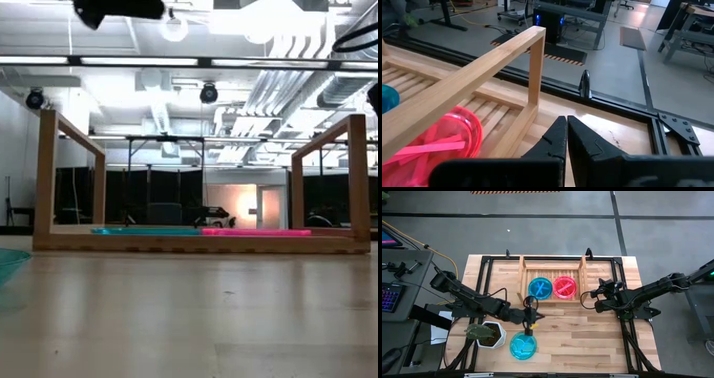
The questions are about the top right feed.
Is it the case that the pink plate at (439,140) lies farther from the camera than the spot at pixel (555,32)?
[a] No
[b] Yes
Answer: a
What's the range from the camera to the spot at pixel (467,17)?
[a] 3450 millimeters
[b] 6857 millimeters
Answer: a
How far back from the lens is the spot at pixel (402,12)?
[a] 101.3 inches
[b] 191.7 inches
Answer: a
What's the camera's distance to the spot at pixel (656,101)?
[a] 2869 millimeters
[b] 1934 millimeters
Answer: b
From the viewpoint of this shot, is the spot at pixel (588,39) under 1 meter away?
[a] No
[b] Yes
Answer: a
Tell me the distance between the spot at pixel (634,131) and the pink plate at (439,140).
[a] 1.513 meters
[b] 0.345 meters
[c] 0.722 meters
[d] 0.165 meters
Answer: b
